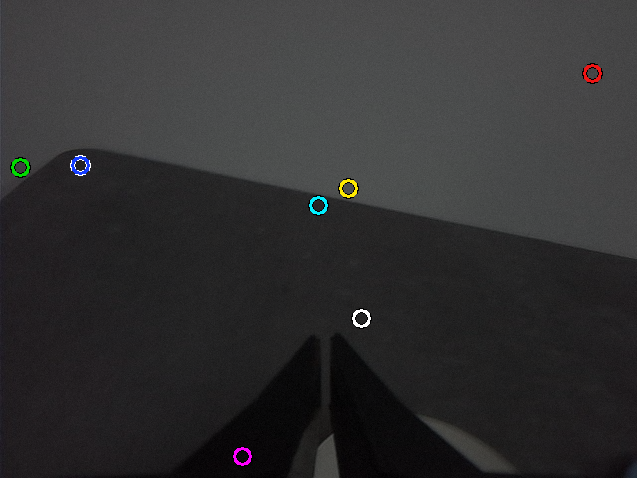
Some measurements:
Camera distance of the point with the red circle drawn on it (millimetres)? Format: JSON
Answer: {"result_mm": 703}
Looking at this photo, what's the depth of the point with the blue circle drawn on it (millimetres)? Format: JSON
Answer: {"result_mm": 662}
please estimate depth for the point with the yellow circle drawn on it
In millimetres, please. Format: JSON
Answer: {"result_mm": 779}
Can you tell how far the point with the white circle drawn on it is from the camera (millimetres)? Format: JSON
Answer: {"result_mm": 518}
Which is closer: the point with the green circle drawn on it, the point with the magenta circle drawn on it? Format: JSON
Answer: {"result": "point with the magenta circle drawn on it"}
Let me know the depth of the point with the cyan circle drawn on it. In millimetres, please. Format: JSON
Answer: {"result_mm": 750}
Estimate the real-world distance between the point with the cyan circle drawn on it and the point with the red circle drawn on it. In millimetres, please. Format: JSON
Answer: {"result_mm": 474}
